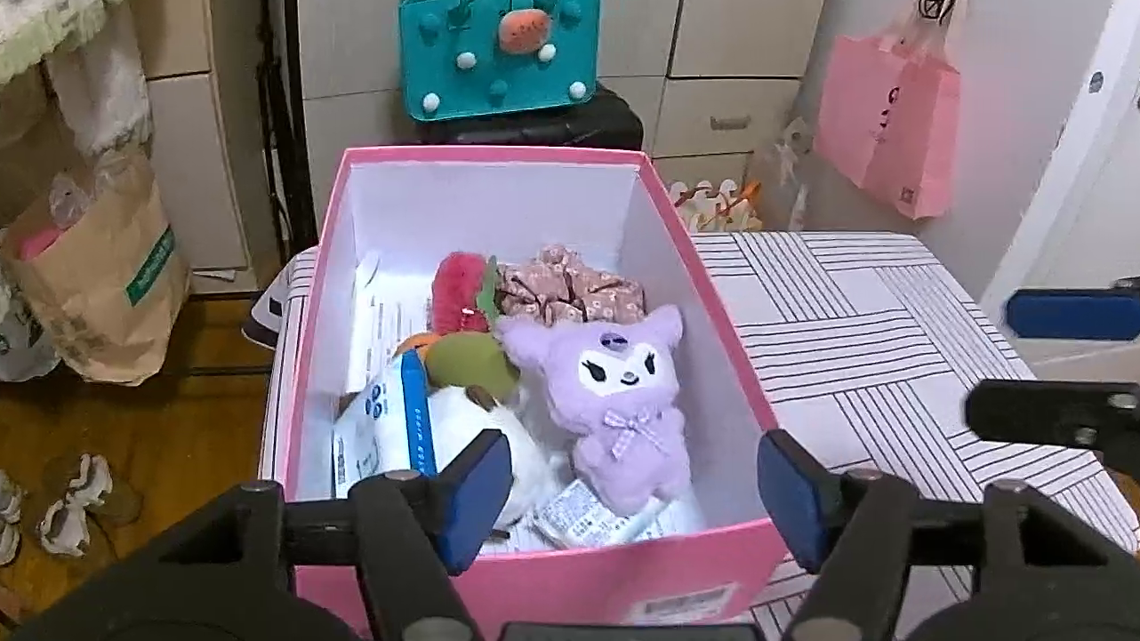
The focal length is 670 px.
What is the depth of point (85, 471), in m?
0.850
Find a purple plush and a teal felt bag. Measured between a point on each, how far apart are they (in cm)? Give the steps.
Purple plush: at (612, 387), depth ≈ 33.2 cm
Teal felt bag: at (488, 42), depth ≈ 90.5 cm
Difference in the image plane ≈ 45.0 cm
Depth difference = 90.5 − 33.2 = 57.3 cm
Distance = √(difference in the image plane² + depth difference²) = √(45.0² + 57.3²) = 72.9 cm
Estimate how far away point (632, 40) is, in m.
1.208
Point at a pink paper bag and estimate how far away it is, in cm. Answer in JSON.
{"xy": [888, 118], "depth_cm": 109.5}
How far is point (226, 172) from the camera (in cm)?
113.0
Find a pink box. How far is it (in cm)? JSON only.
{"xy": [409, 206], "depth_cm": 43.9}
